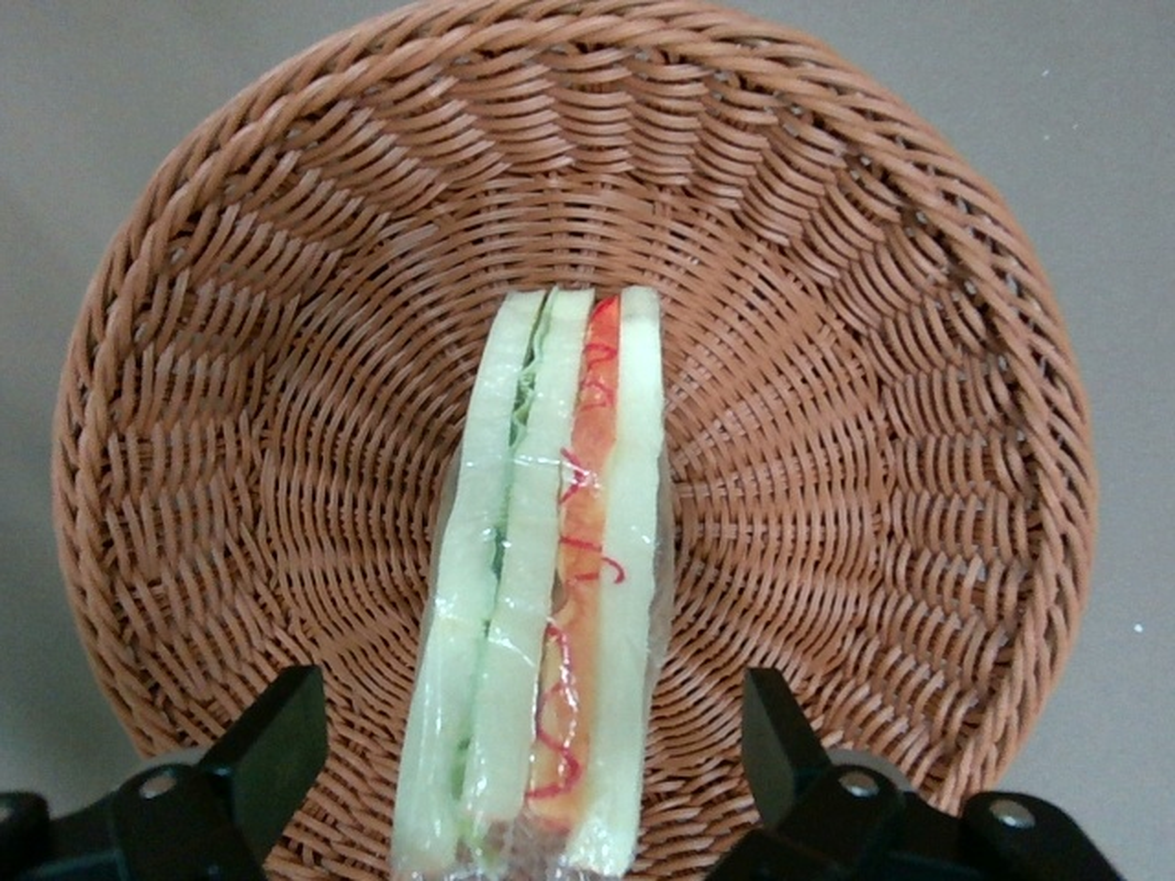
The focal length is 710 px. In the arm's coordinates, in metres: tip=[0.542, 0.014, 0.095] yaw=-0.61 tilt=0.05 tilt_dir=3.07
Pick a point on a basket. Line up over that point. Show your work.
Basket: at (878, 430)
Where the gripper would land: (539, 677)
Offset right in the picture ≈ 0.103 m
Offset up in the picture ≈ 0.044 m
Picture right, in the arm's axes = (cos(yaw), sin(yaw)) = (cos(-0.61), sin(-0.61)) = (0.820, -0.573)
Picture up, in the arm's axes = (-sin(yaw), cos(yaw)) = (0.573, 0.820)
Move = offset right × picture right + offset up × picture up = 0.103 × (0.820, -0.573) + 0.044 × (0.573, 0.820) = (0.110, -0.023) m
Goal = tip + move = (0.542, 0.014) + (0.110, -0.023) = (0.652, -0.009) m
Distance to move = √(0.110² + (-0.023)²) = 0.112 m
Lined up before moving (within 0.02 m)? 0.112 ≥ 0.02, so no
